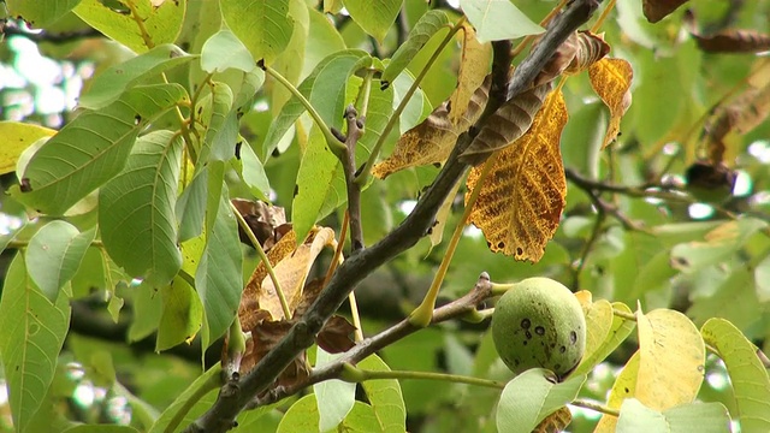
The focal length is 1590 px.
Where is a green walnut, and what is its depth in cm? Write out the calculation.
Location: (539, 327)
Edges: (509, 290), (573, 368)
Apparent span = sqrt((573 - 509)^2 + (368 - 290)^2) = 101 px
True span: about 4.9 cm
Distance = focal length * true span / apparent span = 1590 * 4.9 / 101 = 77.1 cm
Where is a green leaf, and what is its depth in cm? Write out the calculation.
Location: (92, 148)
Edges: (24, 203), (178, 84)
Apparent span = sqrt((178 - 24)^2 + (203 - 84)^2) = 195 px
True span: about 9.2 cm
Distance = focal length * true span / apparent span = 1590 * 9.2 / 195 = 75.0 cm
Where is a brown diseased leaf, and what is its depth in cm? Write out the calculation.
Location: (525, 188)
Edges: (503, 253), (557, 92)
Apparent span = sqrt((557 - 503)^2 + (253 - 92)^2) = 170 px
True span: about 8.6 cm
Distance = focal length * true span / apparent span = 1590 * 8.6 / 170 = 80.4 cm
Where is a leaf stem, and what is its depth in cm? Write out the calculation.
Location: (404, 102)
Edges: (356, 182), (463, 16)
Apparent span = sqrt((463 - 356)^2 + (182 - 16)^2) = 197 px
True span: about 9.2 cm
Distance = focal length * true span / apparent span = 1590 * 9.2 / 197 = 74.3 cm
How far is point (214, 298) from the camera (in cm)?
73.1
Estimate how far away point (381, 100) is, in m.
0.845
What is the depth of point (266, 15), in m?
0.744
